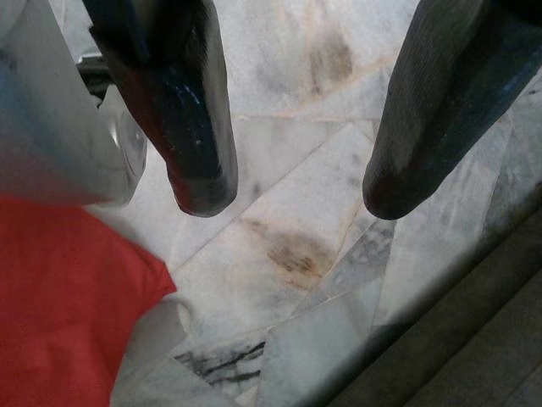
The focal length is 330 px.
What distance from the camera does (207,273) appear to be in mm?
690

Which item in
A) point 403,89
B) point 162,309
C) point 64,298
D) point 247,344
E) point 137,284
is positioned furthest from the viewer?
point 247,344

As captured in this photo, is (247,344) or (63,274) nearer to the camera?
(63,274)

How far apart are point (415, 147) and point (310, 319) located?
78.8 cm

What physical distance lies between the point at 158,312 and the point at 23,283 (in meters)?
0.290

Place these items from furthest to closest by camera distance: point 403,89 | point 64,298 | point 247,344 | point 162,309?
point 247,344 → point 162,309 → point 64,298 → point 403,89

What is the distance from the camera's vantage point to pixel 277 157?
668mm

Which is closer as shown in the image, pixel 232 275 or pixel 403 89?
pixel 403 89

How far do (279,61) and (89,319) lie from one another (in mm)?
524

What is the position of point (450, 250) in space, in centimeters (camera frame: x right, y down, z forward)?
(47.0, 11.3, 88.3)

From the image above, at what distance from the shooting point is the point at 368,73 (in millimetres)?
676

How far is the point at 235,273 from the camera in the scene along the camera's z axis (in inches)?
27.96

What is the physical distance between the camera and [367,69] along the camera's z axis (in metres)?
0.673

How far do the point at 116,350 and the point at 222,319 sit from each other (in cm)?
27.6

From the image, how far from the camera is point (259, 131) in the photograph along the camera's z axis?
64.3 cm

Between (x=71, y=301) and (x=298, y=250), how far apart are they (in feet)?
1.456

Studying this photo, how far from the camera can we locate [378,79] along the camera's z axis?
68.6 cm

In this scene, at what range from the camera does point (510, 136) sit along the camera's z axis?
0.844 metres

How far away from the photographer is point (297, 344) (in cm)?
81.2

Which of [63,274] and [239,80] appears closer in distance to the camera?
[63,274]

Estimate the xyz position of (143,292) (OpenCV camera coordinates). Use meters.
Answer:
(-0.227, 0.147, 0.580)

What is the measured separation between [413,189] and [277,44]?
0.605 meters

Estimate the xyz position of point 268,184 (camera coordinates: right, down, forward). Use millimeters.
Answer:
(-12, -47, 678)
